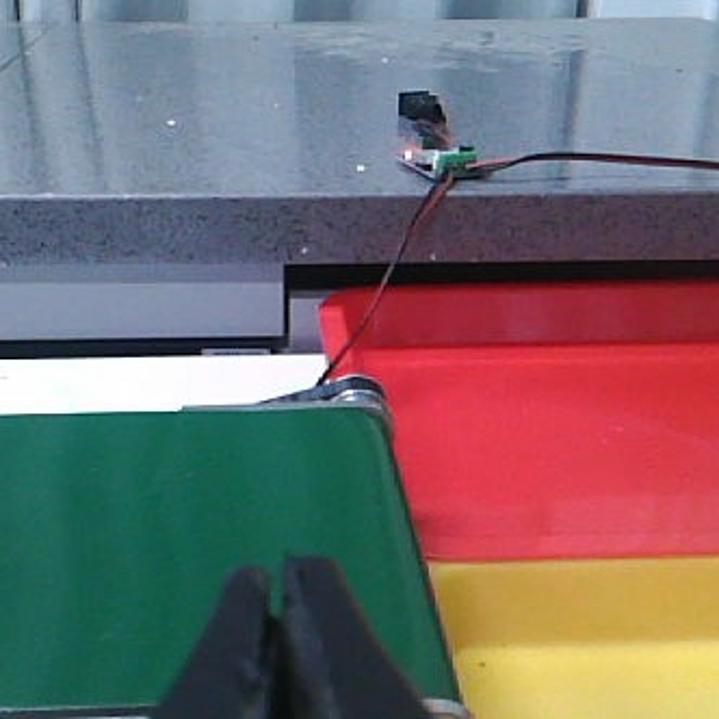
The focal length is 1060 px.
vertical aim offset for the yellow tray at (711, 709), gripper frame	155 mm down
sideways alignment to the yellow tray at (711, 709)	139 mm to the right
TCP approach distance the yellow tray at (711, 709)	180 mm
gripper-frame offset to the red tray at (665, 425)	188 mm to the right, 139 mm down, 365 mm forward
